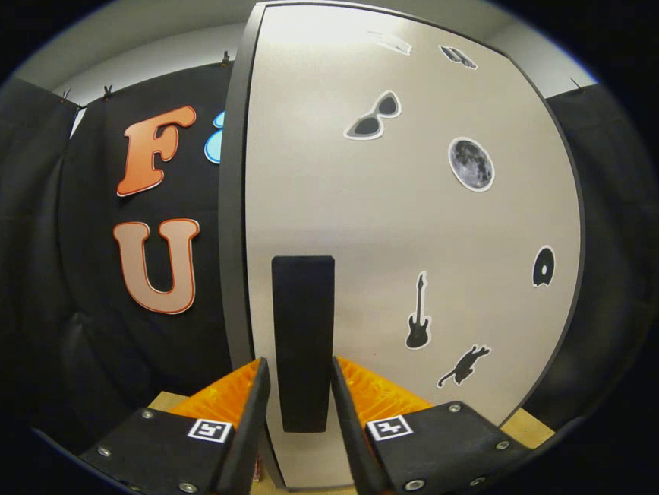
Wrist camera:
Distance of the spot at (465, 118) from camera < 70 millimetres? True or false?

False

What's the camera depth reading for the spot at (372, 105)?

149 millimetres

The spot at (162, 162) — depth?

510 millimetres

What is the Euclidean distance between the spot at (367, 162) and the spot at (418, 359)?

170 millimetres

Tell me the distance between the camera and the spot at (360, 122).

149 millimetres

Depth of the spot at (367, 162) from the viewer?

151 millimetres

